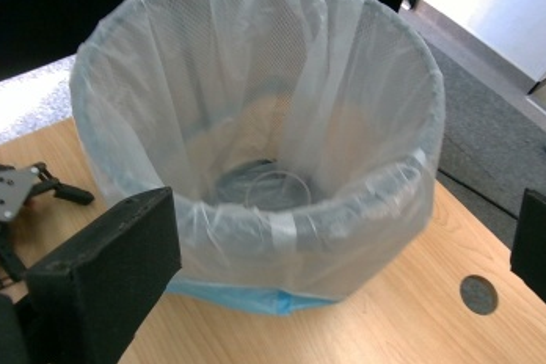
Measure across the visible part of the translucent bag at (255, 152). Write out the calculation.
Actual span ≈ 19.4 cm
Edges: (85, 152), (438, 152)
Span in the image = 438 - 85 = 353 px
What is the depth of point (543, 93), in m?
1.525
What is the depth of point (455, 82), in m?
1.521
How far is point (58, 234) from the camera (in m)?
0.420
